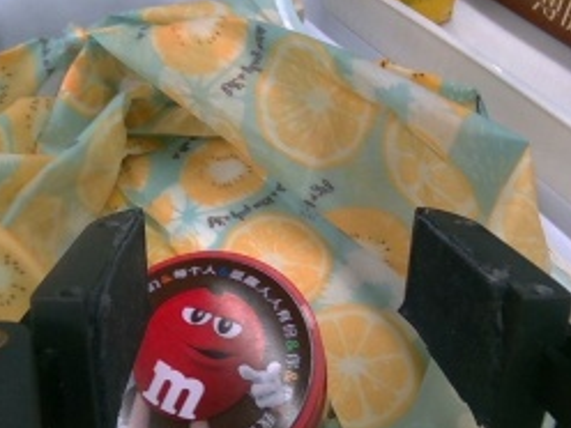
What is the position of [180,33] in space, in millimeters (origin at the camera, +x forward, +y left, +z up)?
(212, 45, 77)

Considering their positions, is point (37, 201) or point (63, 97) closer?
point (37, 201)

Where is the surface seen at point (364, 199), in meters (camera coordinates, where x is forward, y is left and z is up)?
(0.197, -0.030, 0.006)

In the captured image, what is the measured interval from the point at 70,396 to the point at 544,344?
0.223 feet

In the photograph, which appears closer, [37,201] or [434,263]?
[434,263]

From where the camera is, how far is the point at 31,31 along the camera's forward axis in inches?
14.04

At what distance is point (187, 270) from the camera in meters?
0.140

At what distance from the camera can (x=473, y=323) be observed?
81 mm

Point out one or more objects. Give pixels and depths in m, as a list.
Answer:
- fruit-print cloth bag (224, 93): 0.209 m

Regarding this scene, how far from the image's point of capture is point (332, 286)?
0.215 metres

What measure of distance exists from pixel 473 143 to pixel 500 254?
0.070 m

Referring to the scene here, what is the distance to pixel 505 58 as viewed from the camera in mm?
286

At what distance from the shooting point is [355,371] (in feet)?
0.634

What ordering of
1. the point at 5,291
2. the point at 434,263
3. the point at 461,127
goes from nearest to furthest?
the point at 434,263 < the point at 461,127 < the point at 5,291

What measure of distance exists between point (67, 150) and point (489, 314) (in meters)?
0.180

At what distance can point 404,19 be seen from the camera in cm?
26.2

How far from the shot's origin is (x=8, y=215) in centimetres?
18.6

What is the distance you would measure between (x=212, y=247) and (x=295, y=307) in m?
0.105
